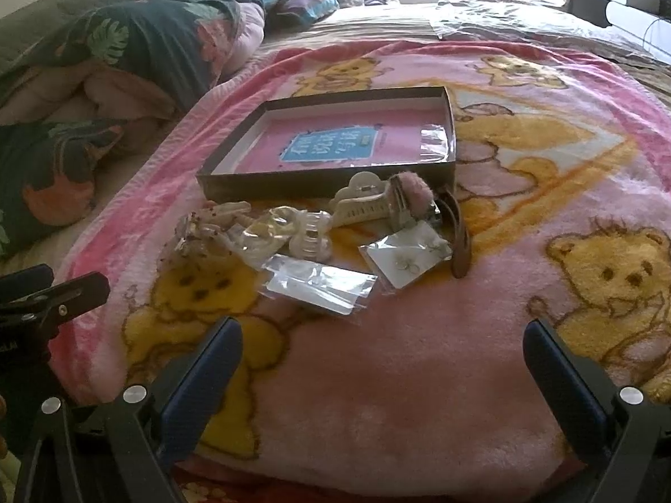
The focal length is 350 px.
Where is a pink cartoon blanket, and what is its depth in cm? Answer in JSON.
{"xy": [606, 224], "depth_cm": 29.3}
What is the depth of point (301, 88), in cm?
64.6
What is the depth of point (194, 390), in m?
0.075
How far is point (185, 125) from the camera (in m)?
0.565
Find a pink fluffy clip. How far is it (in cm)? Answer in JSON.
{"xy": [418, 194], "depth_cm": 27.8}
